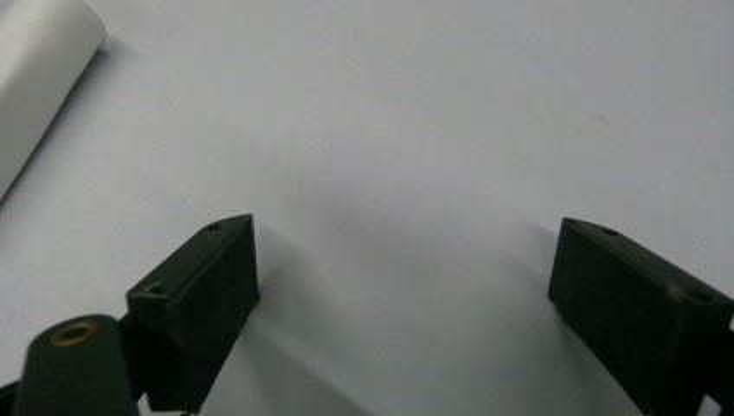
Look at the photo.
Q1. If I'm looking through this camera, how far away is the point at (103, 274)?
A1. 10.4 cm

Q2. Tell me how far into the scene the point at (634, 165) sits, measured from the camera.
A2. 12.2 cm

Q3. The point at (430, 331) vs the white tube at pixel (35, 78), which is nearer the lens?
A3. the point at (430, 331)

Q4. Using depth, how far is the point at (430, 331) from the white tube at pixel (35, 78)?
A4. 14.2 cm

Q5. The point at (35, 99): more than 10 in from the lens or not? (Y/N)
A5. N

